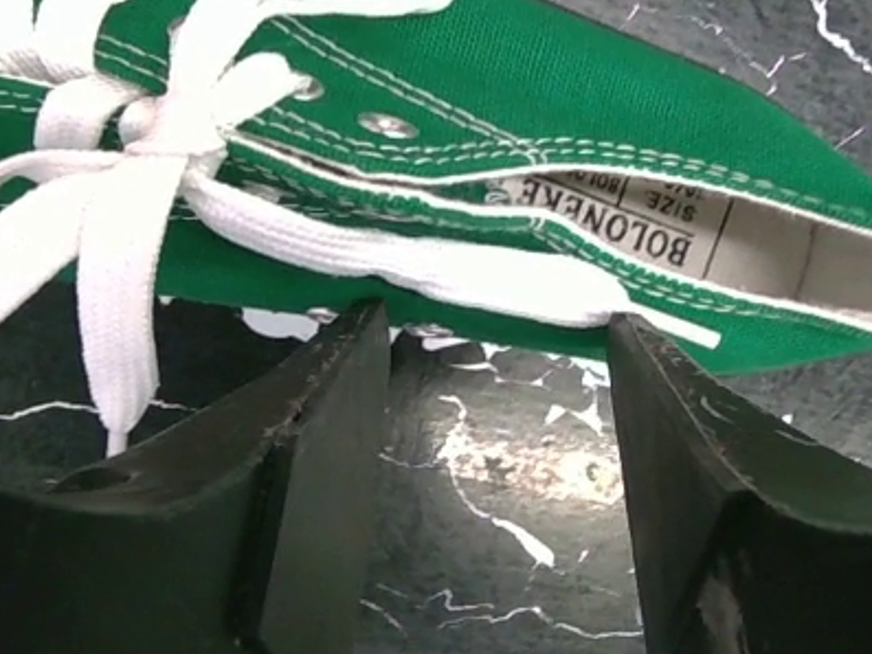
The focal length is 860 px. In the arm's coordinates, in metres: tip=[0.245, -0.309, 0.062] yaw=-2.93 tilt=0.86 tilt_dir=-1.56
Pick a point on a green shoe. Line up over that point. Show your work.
Green shoe: pixel (352, 128)
Where the gripper would land: (504, 329)
Offset right in the picture ≈ -0.027 m
Offset up in the picture ≈ 0.033 m
Picture right, in the arm's axes = (cos(yaw), sin(yaw)) = (cos(-2.93), sin(-2.93)) = (-0.978, -0.210)
Picture up, in the arm's axes = (-sin(yaw), cos(yaw)) = (0.210, -0.978)
Move = offset right * picture right + offset up * picture up = -0.027 * (-0.978, -0.210) + 0.033 * (0.210, -0.978) = (0.033, -0.027) m
New position = tip + move = (0.245, -0.309) + (0.033, -0.027) = (0.278, -0.336) m
Length of the move = sqrt(0.033^2 + (-0.027)^2) = 0.043 m
Lined up before the move (within 0.02 m)? 0.043 >= 0.02, so no
